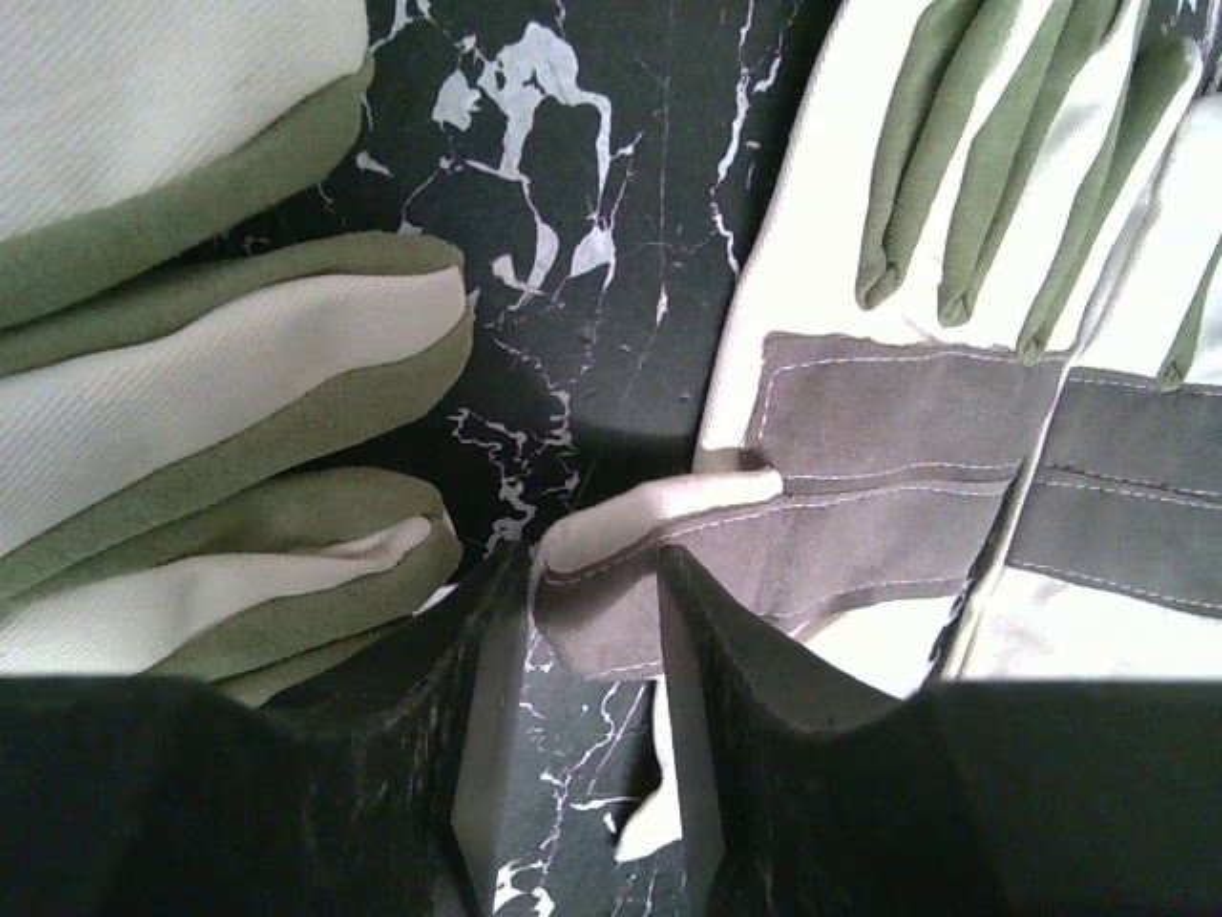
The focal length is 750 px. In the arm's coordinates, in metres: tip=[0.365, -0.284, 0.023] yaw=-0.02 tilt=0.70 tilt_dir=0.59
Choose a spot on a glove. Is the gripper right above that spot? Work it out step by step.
Glove: at (881, 425)
Spot straight below the gripper: (592, 559)
Error right in the image ≈ 0.084 m
Error up in the image ≈ 0.008 m
Image right, in the arm's axes = (cos(yaw), sin(yaw)) = (cos(-0.02), sin(-0.02)) = (1.000, -0.020)
Image up, in the arm's axes = (-sin(yaw), cos(yaw)) = (0.020, 1.000)
Move = error right * image right + error up * image up = 0.084 * (1.000, -0.020) + 0.008 * (0.020, 1.000) = (0.084, 0.006) m
Target = tip + move = (0.365, -0.284) + (0.084, 0.006) = (0.449, -0.278) m
Length of the move = sqrt(0.084^2 + 0.006^2) = 0.084 m
Lined up (within 0.02 m)? 0.084 >= 0.02, so no
